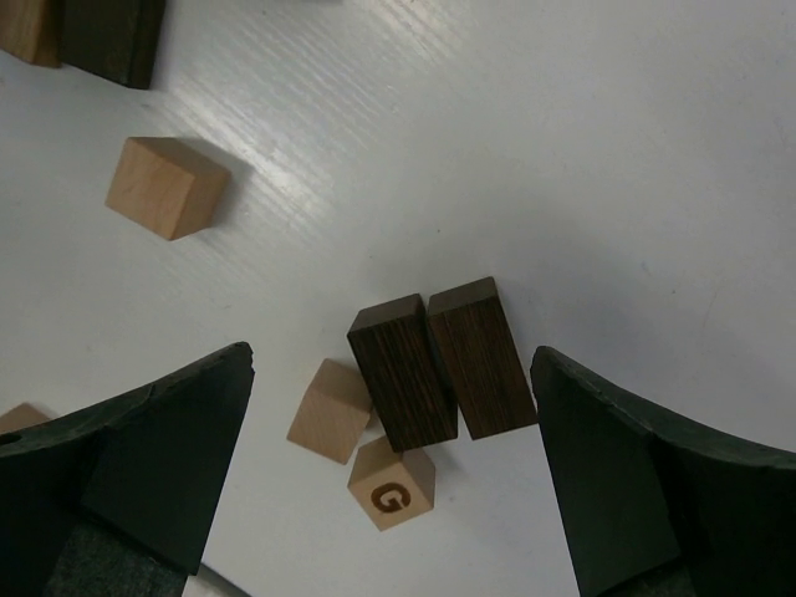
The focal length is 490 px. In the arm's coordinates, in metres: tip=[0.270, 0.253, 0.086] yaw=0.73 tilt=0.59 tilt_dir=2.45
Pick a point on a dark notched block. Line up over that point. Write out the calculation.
Dark notched block: at (388, 338)
Where the gripper would land: (409, 303)
Offset right in the image: about -0.008 m
Offset up in the image: about -0.012 m
Image right, in the arm's axes = (cos(yaw), sin(yaw)) = (cos(0.73), sin(0.73)) = (0.745, 0.667)
Image up, in the arm's axes = (-sin(yaw), cos(yaw)) = (-0.667, 0.745)
Move = offset right * image right + offset up * image up = -0.008 * (0.745, 0.667) + (-0.012) * (-0.667, 0.745) = (0.002, -0.014) m
Target = tip + move = (0.270, 0.253) + (0.002, -0.014) = (0.272, 0.239) m
Length of the move = sqrt(0.002^2 + (-0.014)^2) = 0.014 m
Lined up before the move (within 0.02 m)? 0.014 < 0.02, so yes
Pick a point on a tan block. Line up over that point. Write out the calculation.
Tan block: at (332, 416)
Where the gripper would land: (409, 303)
Offset right in the image: about -0.033 m
Offset up in the image: about -0.049 m
Image right, in the arm's axes = (cos(yaw), sin(yaw)) = (cos(0.73), sin(0.73)) = (0.745, 0.667)
Image up, in the arm's axes = (-sin(yaw), cos(yaw)) = (-0.667, 0.745)
Move = offset right * image right + offset up * image up = -0.033 * (0.745, 0.667) + (-0.049) * (-0.667, 0.745) = (0.008, -0.059) m
Target = tip + move = (0.270, 0.253) + (0.008, -0.059) = (0.278, 0.194) m
Length of the move = sqrt(0.008^2 + (-0.059)^2) = 0.060 m
Lined up before the move (within 0.02 m)? 0.060 >= 0.02, so no
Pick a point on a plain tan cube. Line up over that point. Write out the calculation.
Plain tan cube: at (167, 187)
Where the gripper would land: (409, 303)
Offset right in the image: about -0.092 m
Offset up in the image: about 0.047 m
Image right, in the arm's axes = (cos(yaw), sin(yaw)) = (cos(0.73), sin(0.73)) = (0.745, 0.667)
Image up, in the arm's axes = (-sin(yaw), cos(yaw)) = (-0.667, 0.745)
Move = offset right * image right + offset up * image up = -0.092 * (0.745, 0.667) + 0.047 * (-0.667, 0.745) = (-0.100, -0.026) m
Target = tip + move = (0.270, 0.253) + (-0.100, -0.026) = (0.170, 0.227) m
Length of the move = sqrt((-0.100)^2 + (-0.026)^2) = 0.103 m
Lined up before the move (within 0.02 m)? 0.103 >= 0.02, so no
